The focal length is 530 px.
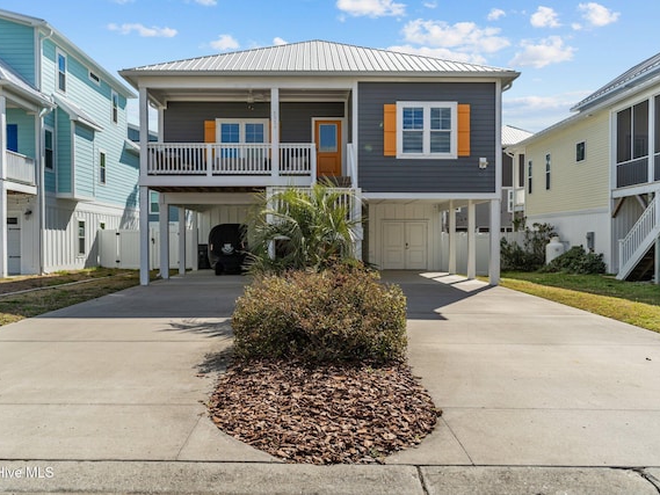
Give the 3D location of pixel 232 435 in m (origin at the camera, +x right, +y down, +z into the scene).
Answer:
(-0.78, 1.49, 4.20)

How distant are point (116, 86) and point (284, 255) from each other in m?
18.4

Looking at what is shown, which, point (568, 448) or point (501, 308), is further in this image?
point (501, 308)

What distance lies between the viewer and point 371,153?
1530cm

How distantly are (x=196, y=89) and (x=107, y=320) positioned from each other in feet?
28.6

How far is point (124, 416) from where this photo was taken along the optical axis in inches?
180

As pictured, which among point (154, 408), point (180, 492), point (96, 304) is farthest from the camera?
point (96, 304)

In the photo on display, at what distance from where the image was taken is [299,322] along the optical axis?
6.24 meters

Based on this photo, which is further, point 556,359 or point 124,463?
point 556,359

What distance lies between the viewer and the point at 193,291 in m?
13.8

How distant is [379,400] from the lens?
4796mm

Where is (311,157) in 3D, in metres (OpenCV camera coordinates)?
(-0.54, -2.60, 15.24)

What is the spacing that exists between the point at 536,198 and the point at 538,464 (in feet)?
76.4

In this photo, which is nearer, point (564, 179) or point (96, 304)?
point (96, 304)

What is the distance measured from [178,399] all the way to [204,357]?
5.25ft

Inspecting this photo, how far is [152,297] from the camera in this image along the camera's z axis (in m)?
12.6

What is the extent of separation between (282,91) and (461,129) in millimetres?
5510

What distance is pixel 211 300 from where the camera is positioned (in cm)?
1198

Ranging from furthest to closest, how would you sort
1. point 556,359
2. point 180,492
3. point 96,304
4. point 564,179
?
point 564,179 → point 96,304 → point 556,359 → point 180,492

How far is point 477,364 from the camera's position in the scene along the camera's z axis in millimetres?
6461

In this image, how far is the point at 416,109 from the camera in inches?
602

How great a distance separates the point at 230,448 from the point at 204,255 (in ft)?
59.7

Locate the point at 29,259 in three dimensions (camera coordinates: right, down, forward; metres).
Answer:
(-10.60, 0.41, 18.48)
